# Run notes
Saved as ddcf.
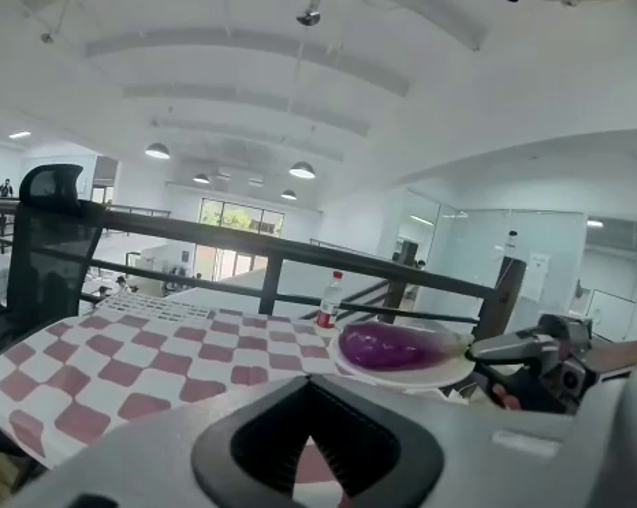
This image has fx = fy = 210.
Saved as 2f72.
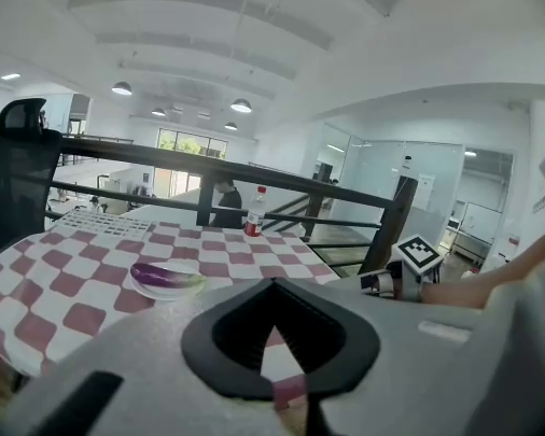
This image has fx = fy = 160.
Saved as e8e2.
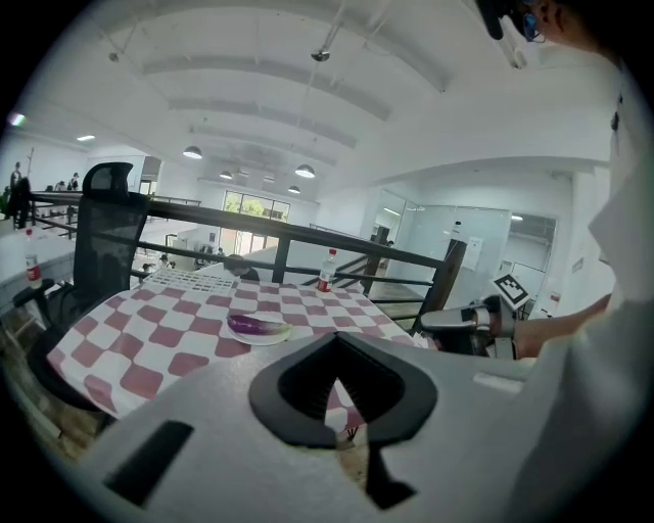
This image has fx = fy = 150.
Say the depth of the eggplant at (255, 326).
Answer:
37.2 cm
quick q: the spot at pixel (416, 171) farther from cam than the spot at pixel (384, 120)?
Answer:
no
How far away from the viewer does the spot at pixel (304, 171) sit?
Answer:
372.8 cm
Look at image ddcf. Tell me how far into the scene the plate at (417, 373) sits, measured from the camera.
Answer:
15.3 cm
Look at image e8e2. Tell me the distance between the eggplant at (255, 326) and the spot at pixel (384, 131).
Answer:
408.1 cm
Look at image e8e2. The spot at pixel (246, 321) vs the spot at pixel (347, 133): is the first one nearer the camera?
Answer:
yes
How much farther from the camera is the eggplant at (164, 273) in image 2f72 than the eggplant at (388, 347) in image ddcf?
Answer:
18.0 cm
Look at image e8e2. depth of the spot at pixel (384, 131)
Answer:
272.9 cm
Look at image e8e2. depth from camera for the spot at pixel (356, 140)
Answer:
380.7 cm
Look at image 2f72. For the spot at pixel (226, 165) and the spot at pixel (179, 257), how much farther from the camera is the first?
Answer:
24.6 cm
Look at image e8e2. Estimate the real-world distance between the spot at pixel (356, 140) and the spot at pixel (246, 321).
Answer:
510.2 cm
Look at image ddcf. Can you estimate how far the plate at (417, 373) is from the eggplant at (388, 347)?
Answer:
4.2 cm
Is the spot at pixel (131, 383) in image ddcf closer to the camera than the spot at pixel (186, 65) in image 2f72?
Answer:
yes
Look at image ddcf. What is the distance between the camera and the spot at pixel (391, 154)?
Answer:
332.3 cm
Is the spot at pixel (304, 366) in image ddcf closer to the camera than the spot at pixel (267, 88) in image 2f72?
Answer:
yes
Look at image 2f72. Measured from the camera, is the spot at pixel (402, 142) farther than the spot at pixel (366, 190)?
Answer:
no
